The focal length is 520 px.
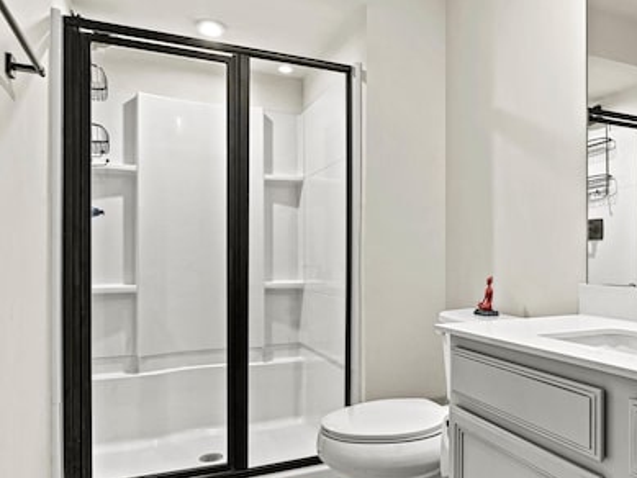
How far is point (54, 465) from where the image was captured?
196 centimetres

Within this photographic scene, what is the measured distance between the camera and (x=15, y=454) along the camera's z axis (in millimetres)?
1441

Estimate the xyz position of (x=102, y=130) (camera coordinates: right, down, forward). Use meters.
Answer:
(-0.93, -0.47, 2.44)

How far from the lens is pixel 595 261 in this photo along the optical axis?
1.69m

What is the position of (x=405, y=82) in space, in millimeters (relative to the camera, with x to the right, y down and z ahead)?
(414, -727, 2450)

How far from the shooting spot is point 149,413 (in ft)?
8.31

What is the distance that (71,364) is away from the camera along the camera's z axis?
2079 mm

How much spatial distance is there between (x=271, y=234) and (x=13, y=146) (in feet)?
4.32

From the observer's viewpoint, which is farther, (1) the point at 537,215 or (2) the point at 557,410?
(1) the point at 537,215

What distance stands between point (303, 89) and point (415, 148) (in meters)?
0.65

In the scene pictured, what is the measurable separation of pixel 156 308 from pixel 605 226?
199 cm

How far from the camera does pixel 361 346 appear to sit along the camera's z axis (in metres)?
2.37

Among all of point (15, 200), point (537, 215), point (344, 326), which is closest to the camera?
point (15, 200)

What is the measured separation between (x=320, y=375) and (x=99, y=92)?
1.62m

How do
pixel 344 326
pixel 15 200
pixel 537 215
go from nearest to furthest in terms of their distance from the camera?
pixel 15 200 → pixel 537 215 → pixel 344 326

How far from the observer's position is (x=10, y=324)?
1439 millimetres

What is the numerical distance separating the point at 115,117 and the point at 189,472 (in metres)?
1.57

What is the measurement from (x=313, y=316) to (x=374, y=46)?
4.38 ft

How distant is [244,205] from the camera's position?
2331 millimetres

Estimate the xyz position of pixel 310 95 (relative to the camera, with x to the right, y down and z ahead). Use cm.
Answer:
(-3, -71, 268)

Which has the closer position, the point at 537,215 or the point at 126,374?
the point at 537,215

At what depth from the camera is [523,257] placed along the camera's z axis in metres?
1.98
